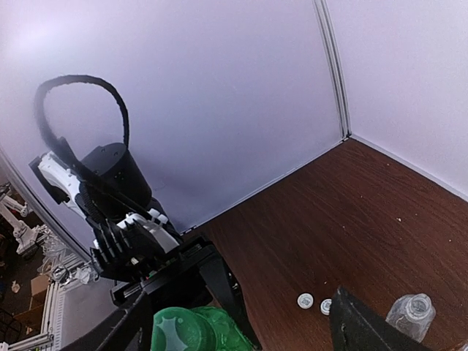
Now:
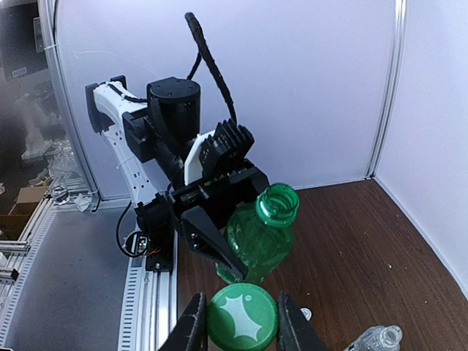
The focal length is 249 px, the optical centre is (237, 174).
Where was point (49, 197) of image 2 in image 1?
[53, 281]
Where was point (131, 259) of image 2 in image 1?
hidden
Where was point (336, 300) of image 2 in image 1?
[356, 278]
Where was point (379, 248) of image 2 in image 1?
[381, 205]
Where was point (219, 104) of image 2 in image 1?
[166, 132]
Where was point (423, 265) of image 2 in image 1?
[433, 204]
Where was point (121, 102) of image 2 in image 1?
[61, 176]
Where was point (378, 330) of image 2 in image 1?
[404, 302]
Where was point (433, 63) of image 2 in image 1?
out of view
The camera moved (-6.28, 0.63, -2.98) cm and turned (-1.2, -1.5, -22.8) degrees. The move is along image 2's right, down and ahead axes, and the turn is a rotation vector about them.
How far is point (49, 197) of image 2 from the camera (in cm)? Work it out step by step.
Match in image 1: (53, 281)
Lens distortion: too large to triangulate
Estimated depth ≈ 78.0 cm
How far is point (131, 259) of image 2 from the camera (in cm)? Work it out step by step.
Match in image 1: hidden, so can't triangulate
Estimated depth ≈ 57.6 cm
